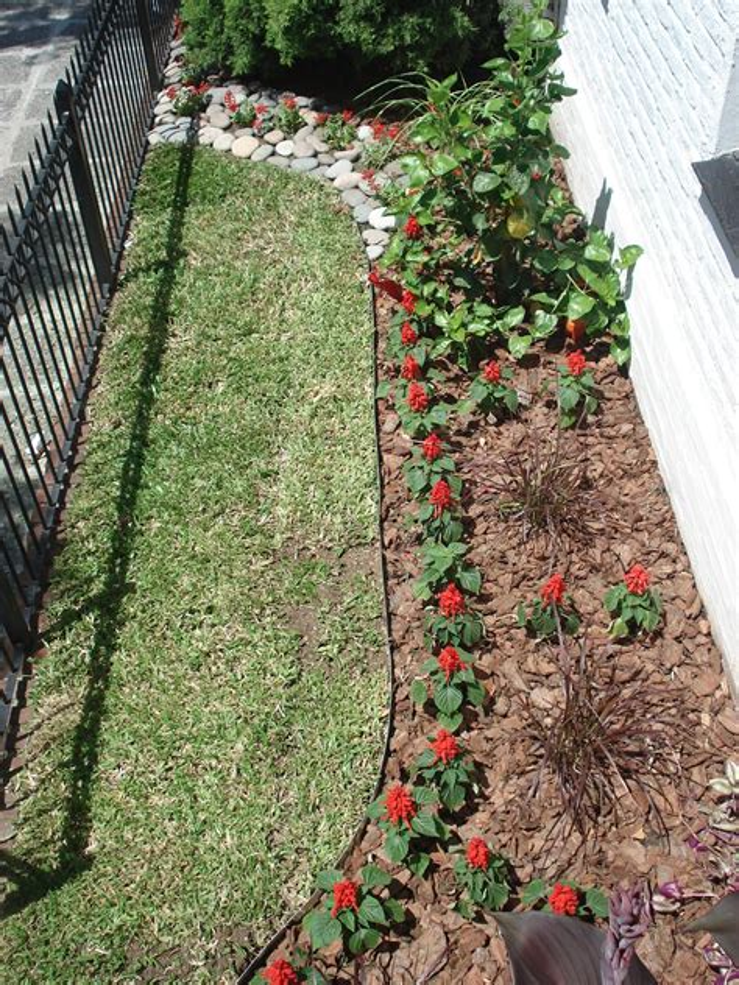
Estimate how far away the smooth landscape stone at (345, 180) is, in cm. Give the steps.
Opposite edges: (333, 184), (362, 177)
Real size ≈ 18.3 cm
Size in pixels = √((362 - 333)² + (184 - 177)²) = 30 px
Focal length ≈ 1140 px
Depth = focal length × real size / size in pixels = 1140 × 18.3 / 30 = 695.4 cm
